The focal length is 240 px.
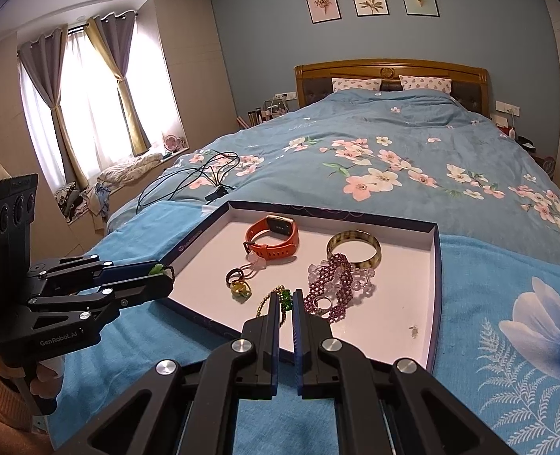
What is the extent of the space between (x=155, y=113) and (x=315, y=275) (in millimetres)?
2705

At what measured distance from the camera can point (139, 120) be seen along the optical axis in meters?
2.044

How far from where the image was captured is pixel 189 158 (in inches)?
43.87

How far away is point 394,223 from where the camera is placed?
262 mm

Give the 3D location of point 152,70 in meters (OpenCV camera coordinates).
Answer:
(-1.358, -1.702, 1.924)

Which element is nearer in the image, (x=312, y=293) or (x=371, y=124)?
(x=312, y=293)

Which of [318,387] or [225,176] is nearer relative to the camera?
[318,387]

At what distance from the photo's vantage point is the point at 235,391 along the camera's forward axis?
0.061 metres

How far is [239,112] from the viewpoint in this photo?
9.103 feet

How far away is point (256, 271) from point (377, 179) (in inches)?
15.29

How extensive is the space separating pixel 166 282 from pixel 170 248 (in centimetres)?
20.2

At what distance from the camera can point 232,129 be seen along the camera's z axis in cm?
280.6

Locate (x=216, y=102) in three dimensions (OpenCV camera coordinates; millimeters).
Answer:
(-742, -1459, 2494)

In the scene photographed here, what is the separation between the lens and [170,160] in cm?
219.7

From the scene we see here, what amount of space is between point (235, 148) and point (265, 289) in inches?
40.33

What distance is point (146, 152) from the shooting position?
2.212 m

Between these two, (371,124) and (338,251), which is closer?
(338,251)

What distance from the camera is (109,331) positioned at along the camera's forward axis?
22.3cm

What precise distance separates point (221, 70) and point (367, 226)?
2.963 metres

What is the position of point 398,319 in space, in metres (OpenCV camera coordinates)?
(0.105, 0.080, 0.185)

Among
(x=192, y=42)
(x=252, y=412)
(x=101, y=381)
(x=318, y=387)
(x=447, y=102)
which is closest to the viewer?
(x=318, y=387)

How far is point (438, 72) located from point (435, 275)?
208.6cm

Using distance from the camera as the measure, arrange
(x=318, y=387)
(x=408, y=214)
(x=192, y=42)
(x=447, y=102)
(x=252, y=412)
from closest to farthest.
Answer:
(x=318, y=387) → (x=252, y=412) → (x=408, y=214) → (x=447, y=102) → (x=192, y=42)
